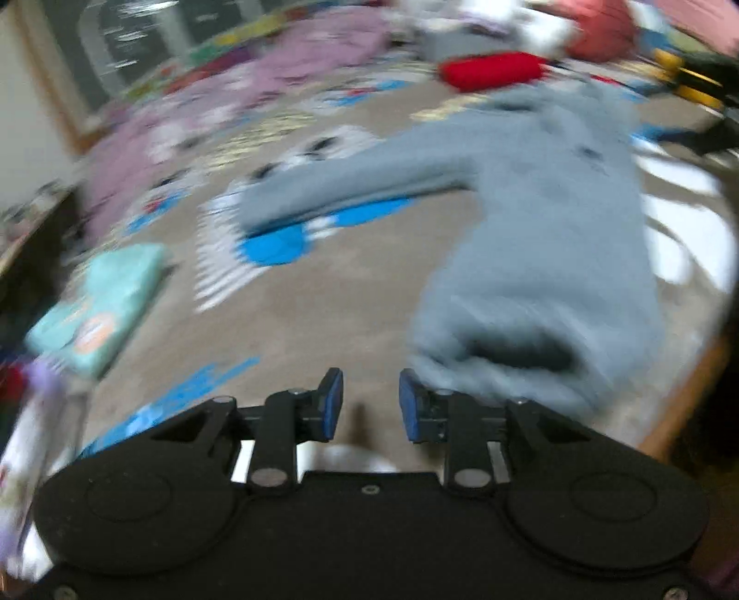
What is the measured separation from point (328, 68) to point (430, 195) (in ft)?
4.241

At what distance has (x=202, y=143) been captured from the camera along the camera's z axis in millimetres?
1080

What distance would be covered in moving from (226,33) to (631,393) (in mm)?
1938

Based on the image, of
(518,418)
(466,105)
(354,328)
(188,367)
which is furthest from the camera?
(466,105)

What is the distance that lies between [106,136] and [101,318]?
1.609m

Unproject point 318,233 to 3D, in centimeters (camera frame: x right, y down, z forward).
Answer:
(-5.3, -6.4, 33.8)

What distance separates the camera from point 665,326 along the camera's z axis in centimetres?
16.2

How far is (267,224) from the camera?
0.366 meters

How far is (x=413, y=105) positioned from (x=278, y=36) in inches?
53.66

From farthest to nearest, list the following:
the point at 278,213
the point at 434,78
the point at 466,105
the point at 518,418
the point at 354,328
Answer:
the point at 434,78, the point at 466,105, the point at 278,213, the point at 354,328, the point at 518,418

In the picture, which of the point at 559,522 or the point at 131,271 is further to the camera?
the point at 131,271

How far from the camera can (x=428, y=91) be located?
0.610 metres

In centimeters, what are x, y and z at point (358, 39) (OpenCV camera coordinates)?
(-5.7, -112.4, 119.3)

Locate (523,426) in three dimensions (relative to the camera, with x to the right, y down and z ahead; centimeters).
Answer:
(3.9, 3.3, 7.8)

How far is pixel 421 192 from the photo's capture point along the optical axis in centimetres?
32.8

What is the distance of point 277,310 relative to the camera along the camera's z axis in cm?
27.8

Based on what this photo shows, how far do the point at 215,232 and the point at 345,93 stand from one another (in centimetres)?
62.8

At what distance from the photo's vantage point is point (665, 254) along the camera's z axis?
19.5 centimetres

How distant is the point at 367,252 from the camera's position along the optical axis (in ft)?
0.958

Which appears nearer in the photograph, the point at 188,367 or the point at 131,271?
the point at 188,367

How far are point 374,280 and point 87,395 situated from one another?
353mm

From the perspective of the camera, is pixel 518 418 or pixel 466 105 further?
pixel 466 105

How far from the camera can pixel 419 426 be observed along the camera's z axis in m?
0.099
